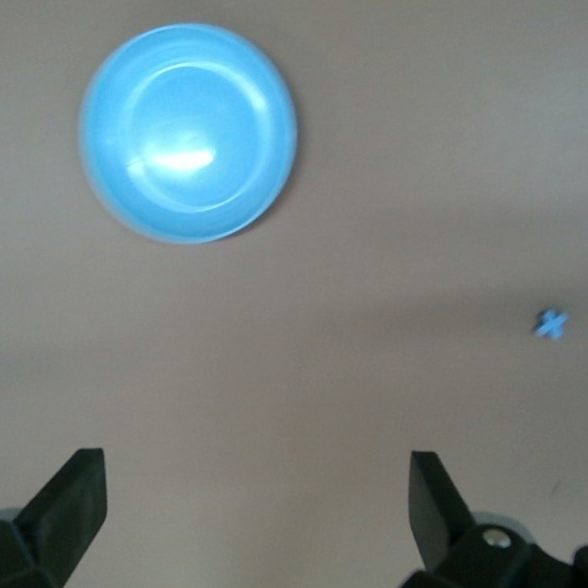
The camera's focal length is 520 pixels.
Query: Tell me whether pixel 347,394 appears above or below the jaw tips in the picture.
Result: above
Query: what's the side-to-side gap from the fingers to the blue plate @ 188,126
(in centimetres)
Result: left 8.8cm
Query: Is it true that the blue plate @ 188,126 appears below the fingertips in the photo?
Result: no
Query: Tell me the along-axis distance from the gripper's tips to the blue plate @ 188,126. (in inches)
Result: 13.9in
